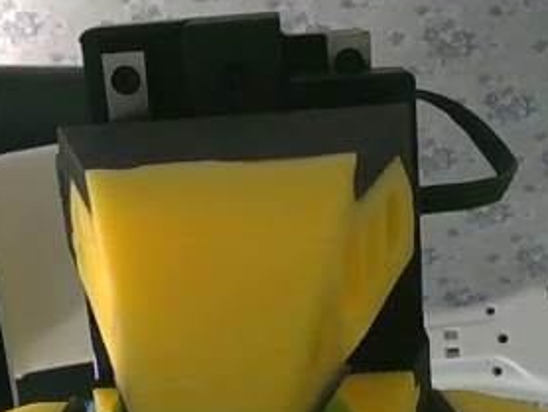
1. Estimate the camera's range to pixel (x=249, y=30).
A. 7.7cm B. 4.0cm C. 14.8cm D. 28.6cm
C. 14.8cm
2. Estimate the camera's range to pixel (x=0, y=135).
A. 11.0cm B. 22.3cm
B. 22.3cm
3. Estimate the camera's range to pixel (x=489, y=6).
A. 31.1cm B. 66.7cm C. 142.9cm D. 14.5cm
B. 66.7cm
